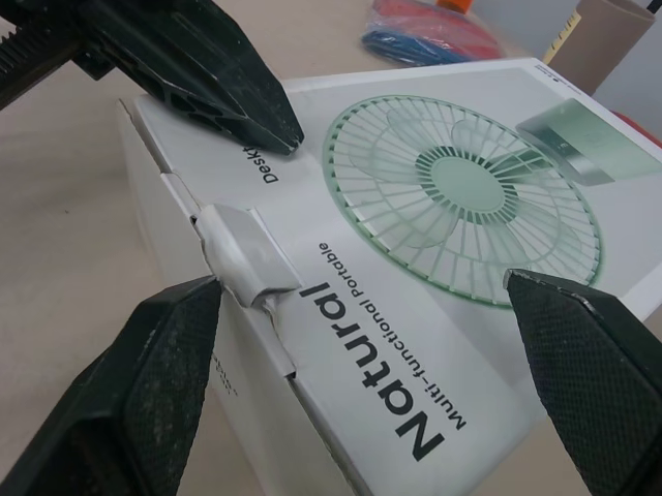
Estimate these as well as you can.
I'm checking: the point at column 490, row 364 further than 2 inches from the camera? yes
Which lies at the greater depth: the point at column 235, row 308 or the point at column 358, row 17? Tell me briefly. the point at column 358, row 17
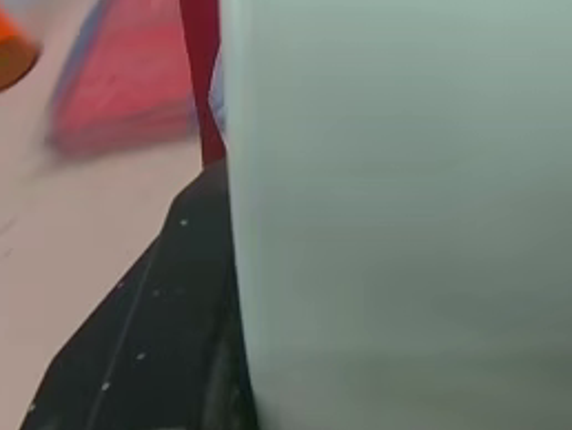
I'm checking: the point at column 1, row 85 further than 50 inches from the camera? no
